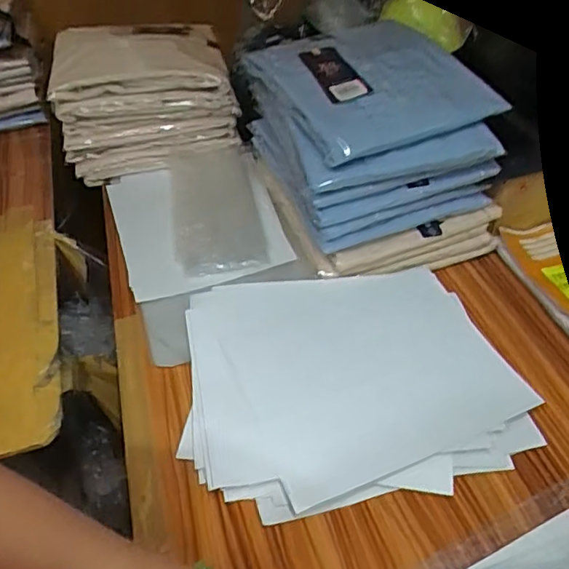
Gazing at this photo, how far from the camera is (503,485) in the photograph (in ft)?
1.652

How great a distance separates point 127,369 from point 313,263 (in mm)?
242

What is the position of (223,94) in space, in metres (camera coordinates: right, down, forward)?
(-0.089, -0.278, 0.822)

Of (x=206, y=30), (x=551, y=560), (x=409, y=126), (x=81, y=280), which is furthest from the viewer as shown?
(x=206, y=30)

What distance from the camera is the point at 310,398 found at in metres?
0.549

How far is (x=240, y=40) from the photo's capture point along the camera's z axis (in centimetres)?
90.7

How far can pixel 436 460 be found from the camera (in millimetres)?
504

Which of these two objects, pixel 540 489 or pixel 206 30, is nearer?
pixel 540 489

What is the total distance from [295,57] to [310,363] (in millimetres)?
368

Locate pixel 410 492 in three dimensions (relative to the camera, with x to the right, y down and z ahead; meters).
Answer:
(0.110, 0.183, 0.495)

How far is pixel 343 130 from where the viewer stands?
0.580 meters

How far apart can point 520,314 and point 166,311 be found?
15.82 inches

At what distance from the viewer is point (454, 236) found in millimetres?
673

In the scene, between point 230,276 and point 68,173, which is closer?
point 230,276

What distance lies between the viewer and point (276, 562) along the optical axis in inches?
18.79

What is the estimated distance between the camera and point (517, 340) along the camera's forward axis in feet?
2.044

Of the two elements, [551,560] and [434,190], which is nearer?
[551,560]

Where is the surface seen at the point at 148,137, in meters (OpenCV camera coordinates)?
(-0.206, -0.223, 0.852)

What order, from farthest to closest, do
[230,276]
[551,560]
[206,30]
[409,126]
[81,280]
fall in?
[206,30], [81,280], [230,276], [409,126], [551,560]

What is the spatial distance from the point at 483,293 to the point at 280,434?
302mm

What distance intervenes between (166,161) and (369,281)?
42.1cm

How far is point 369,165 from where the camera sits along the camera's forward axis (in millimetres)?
590

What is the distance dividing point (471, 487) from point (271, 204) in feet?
1.495
